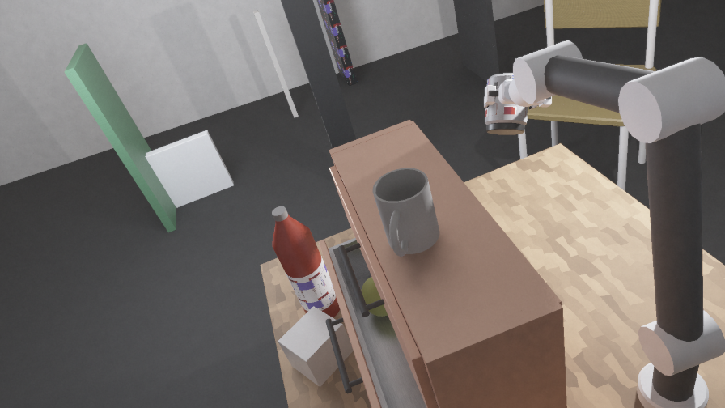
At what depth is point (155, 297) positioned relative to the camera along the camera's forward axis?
246.4cm

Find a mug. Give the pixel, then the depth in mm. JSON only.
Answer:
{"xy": [407, 212], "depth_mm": 625}

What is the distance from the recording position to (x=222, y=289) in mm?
2385

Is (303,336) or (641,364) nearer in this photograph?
(641,364)

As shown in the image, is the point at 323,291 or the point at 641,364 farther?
the point at 323,291

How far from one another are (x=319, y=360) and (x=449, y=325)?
56.1cm

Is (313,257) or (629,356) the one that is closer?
(629,356)

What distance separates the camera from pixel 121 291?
2.566 meters

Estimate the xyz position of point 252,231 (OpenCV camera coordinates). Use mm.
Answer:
(-564, 139, 2677)

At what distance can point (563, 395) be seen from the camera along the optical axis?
644mm

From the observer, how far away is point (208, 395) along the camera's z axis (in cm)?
194.1

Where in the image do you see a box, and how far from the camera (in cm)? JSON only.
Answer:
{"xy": [315, 346], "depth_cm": 105.8}

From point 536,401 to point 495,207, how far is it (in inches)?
31.23

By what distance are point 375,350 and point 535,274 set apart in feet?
1.355

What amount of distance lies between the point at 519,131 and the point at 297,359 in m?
0.669

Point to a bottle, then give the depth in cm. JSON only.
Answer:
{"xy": [303, 264], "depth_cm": 111.2}

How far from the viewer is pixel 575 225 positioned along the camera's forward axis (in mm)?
1256

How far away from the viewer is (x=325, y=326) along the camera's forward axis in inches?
42.96

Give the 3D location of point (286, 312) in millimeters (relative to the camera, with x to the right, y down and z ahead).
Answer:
(-186, 268, 1279)

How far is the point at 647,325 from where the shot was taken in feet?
2.616
